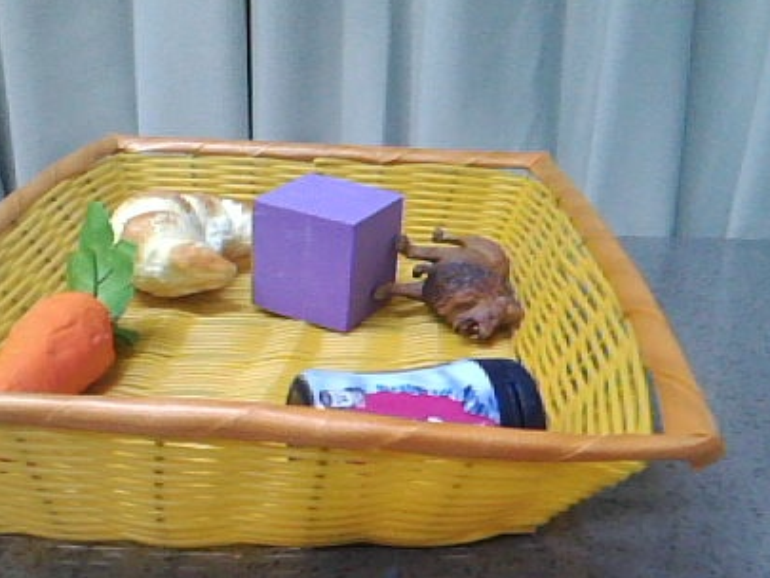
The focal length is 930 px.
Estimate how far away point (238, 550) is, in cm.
30.7
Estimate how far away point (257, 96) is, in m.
0.719
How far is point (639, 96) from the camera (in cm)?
71.0
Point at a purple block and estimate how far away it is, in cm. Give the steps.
Pixel: (327, 248)
Opposite edges: (253, 235), (396, 267)
Size in pixels = sqrt((396 - 253)^2 + (267 - 235)^2) = 147 px
Physical size ≈ 8.0 cm
Depth = focal length * physical size / size in pixels = 930 * 8.0 / 147 = 50.6 cm
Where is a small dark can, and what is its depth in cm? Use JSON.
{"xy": [419, 392], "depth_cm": 29.8}
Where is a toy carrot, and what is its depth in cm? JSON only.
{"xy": [59, 335], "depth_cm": 38.3}
